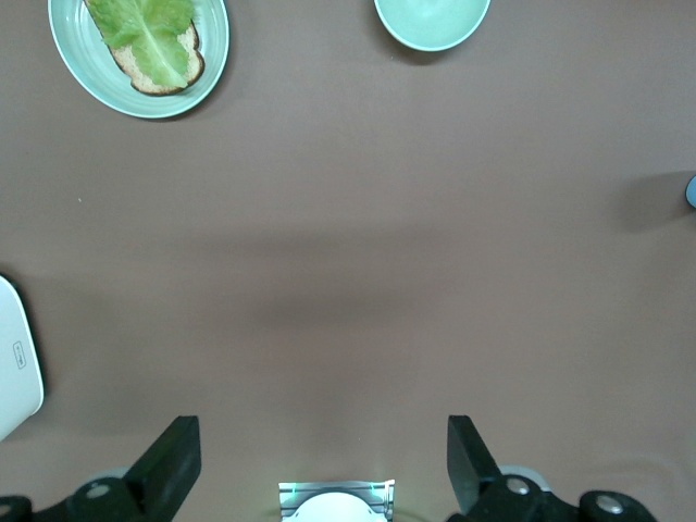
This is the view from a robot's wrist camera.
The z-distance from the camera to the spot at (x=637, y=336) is 0.67 m.
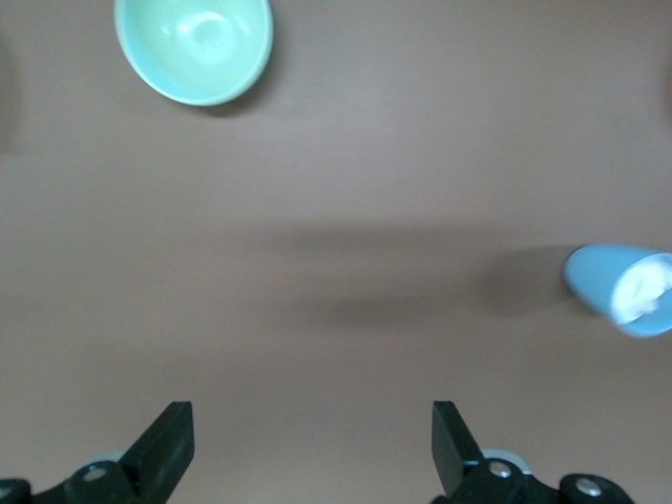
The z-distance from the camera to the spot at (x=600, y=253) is 0.43 m.
